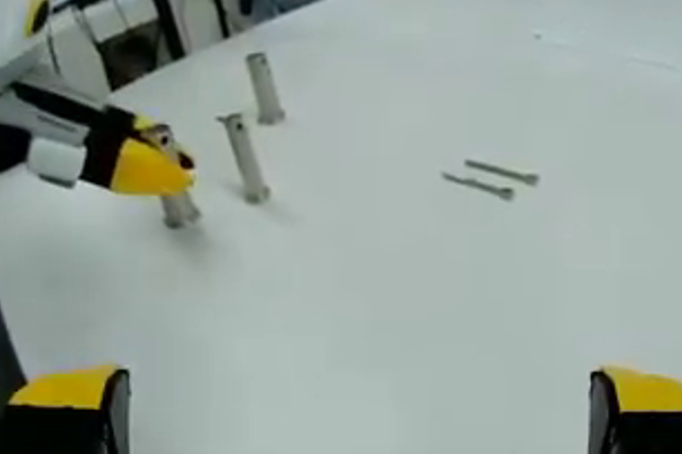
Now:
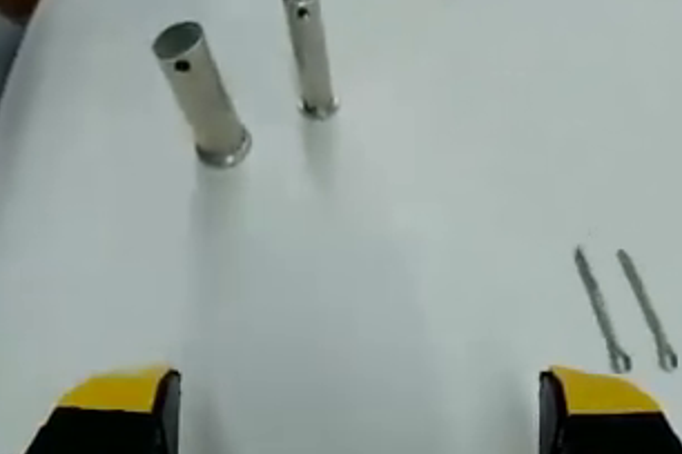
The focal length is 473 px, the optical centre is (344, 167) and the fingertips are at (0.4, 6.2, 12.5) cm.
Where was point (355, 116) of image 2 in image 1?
[281, 197]
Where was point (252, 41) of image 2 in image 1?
[205, 167]
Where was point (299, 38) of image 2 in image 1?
[238, 149]
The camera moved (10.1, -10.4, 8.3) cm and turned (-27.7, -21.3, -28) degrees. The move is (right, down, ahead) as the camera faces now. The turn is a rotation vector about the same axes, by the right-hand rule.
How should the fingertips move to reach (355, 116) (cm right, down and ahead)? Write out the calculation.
Same point in image 1: (281, 197)
Lens distortion: small
Without the rotation = (281, 197) rotated by (27.7, 21.3, 28) degrees = (512, -31)
Disparity in x = 512 − 355 = 157 px
Pixels from centre = 512 − 344 = 168 px
Depth = (focal length × move right − pixels from centre × move ahead) ÷ disparity = (473 × 10.1 − 168 × 8.3) ÷ 157 = (4777.3 − 1394.4) ÷ 157 = 3382.9 ÷ 157 = 21.5 cm
Right of the camera = (x − centre x) × depth ÷ focal length = (355 − 344) × 21.5 ÷ 473 = 0.5 cm
Down from the camera = (y − centre y) × depth ÷ focal length = (116 − 167) × 21.5 ÷ 473 = -2.3 cm
From the fingertips = (right, down, depth) − fingertips = (0.5, -2.3, 21.5) − (0.4, 6.2, 12.5) = (0.1, -8.5, 9.0) cm
Is that point where the fingertips would close? no
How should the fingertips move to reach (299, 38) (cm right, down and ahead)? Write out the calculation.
Same point in image 1: (238, 149)
Lens distortion: small
Without the rotation = (238, 149) rotated by (27.7, 21.3, 28) degrees = (497, -108)
Disparity in x = 497 − 299 = 198 px
Pixels from centre = 497 − 344 = 153 px
Depth = (focal length × move right − pixels from centre × move ahead) ÷ disparity = (473 × 10.1 − 153 × 8.3) ÷ 198 = (4777.3 − 1269.9) ÷ 198 = 3507.4 ÷ 198 = 17.7 cm
Right of the camera ≈ -1.7 cm
Down from the camera ≈ -5.0 cm
From the fingertips = (right, down, depth) − fingertips = (-1.7, -5.0, 17.7) − (0.4, 6.2, 12.5) = (-2.1, -11.2, 5.2) cm
Is that point where the fingertips would close? no
